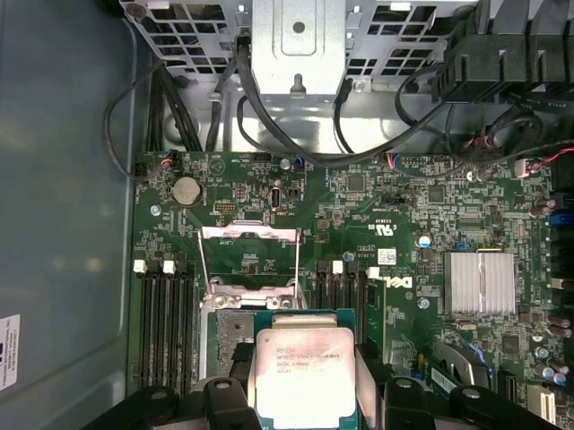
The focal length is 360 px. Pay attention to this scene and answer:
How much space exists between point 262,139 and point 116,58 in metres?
0.113

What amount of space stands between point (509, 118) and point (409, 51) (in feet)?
0.273

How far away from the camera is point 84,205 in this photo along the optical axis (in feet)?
0.661

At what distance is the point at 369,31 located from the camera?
0.703 feet

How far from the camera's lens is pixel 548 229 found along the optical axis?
10.00 inches

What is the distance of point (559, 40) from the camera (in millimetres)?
188

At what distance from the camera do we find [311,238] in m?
0.257

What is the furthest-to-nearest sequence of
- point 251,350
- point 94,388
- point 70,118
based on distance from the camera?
point 94,388, point 70,118, point 251,350

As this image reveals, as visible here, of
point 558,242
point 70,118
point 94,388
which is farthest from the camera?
point 558,242

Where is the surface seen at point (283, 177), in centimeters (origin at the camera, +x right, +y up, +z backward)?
(-0.1, 3.0, -26.0)

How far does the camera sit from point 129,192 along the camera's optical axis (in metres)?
0.256

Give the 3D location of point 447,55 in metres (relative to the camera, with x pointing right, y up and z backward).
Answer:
(0.095, 0.095, -0.205)

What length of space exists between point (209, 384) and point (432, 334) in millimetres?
194

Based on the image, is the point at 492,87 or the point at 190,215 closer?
the point at 492,87

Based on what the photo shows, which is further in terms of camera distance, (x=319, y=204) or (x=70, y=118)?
(x=319, y=204)

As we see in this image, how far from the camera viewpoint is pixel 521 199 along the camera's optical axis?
0.835 feet

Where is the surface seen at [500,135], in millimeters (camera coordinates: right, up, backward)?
(164, 63, -268)

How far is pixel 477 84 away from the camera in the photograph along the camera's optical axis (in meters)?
0.190

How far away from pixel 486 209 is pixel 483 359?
10.5 centimetres

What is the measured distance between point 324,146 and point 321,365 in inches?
6.76

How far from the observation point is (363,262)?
25.5 cm

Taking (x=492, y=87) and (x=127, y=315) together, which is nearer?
(x=492, y=87)

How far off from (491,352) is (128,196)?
281 millimetres
